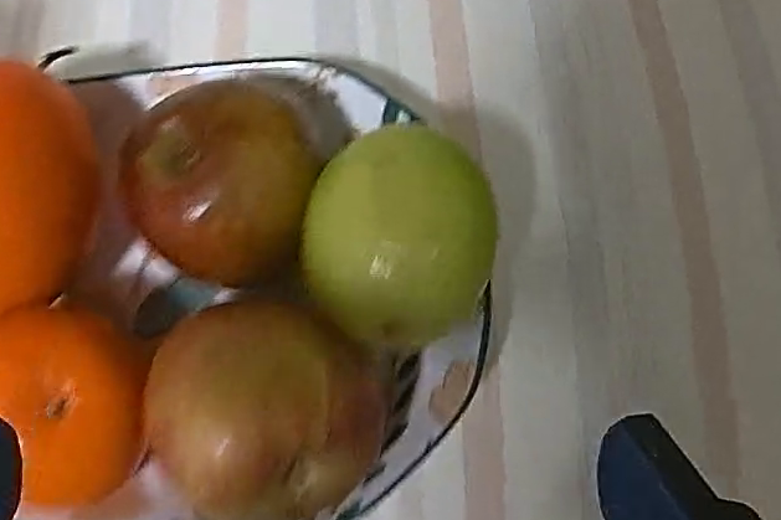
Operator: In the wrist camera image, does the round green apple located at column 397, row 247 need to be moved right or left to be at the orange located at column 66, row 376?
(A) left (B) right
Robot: A
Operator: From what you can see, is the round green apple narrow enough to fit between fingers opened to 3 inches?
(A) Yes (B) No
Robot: A
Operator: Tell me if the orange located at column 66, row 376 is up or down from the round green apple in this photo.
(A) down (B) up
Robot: A
